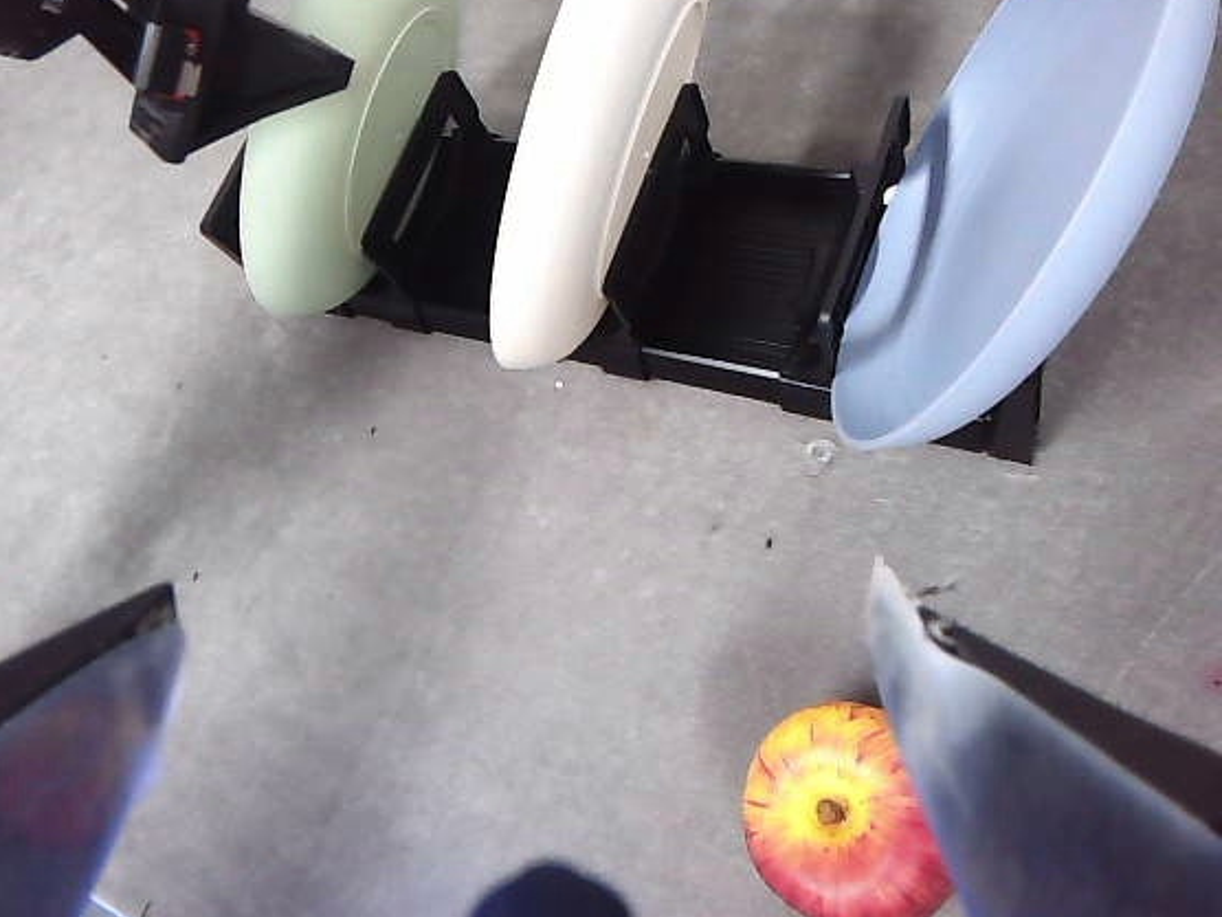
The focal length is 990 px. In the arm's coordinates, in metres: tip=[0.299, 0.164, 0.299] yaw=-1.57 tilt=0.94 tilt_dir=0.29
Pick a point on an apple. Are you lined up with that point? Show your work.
Apple: at (838, 836)
Where the gripper would land if it went straight down: (781, 829)
Gap right in the image ≈ 0.017 m
Gap up in the image ≈ -0.003 m
Image right, in the arm's axes = (cos(yaw), sin(yaw)) = (cos(-1.57), sin(-1.57)) = (0.001, -1.000)
Image up, in the arm's axes = (-sin(yaw), cos(yaw)) = (1.000, 0.001)
Move = gap right × image right + gap up × image up = 0.017 × (0.001, -1.000) + (-0.003) × (1.000, 0.001) = (-0.003, -0.017) m
Target = tip + move = (0.299, 0.164) + (-0.003, -0.017) = (0.296, 0.147) m
Length of the move = √((-0.003)² + (-0.017)²) = 0.017 m
Lined up (within 0.02 m)? 0.017 < 0.02, so yes
